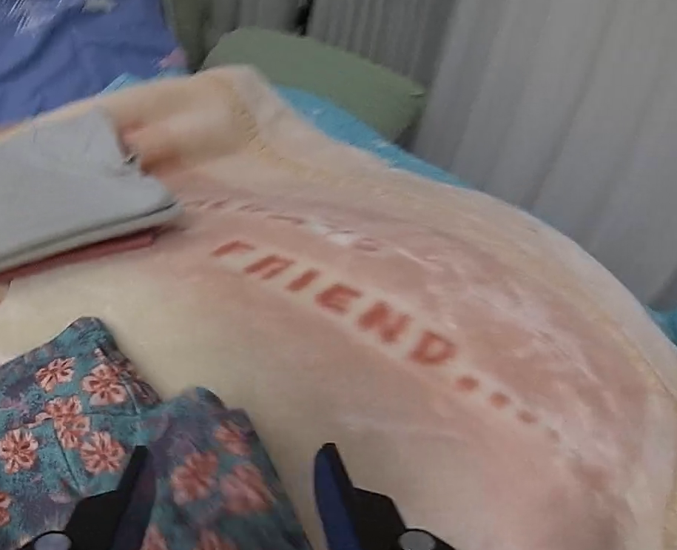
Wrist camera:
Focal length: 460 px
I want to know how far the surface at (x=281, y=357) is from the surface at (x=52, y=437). approx. 13.1 centimetres
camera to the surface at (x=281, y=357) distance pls approx. 25.1 centimetres
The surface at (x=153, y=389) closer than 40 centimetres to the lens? yep
